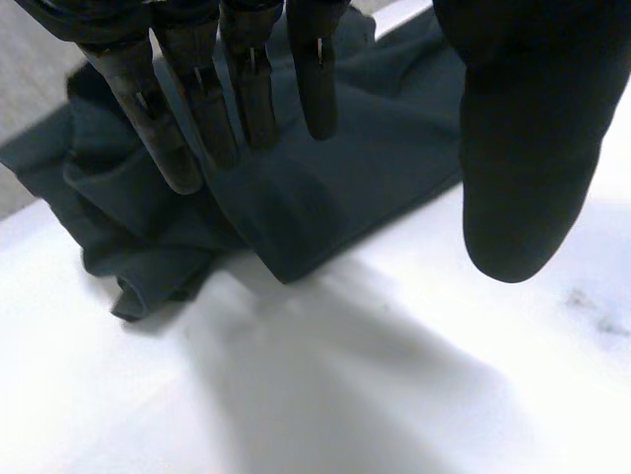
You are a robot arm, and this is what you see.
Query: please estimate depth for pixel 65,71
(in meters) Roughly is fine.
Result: 0.56
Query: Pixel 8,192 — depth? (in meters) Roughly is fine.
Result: 0.56
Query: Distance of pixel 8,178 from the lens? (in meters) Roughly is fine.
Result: 0.56
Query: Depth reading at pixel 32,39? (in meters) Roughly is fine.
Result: 0.53
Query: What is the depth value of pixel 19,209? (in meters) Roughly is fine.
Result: 0.57
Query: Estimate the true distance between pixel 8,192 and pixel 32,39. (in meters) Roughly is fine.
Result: 0.22
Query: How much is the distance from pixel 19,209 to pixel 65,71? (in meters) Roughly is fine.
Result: 0.22
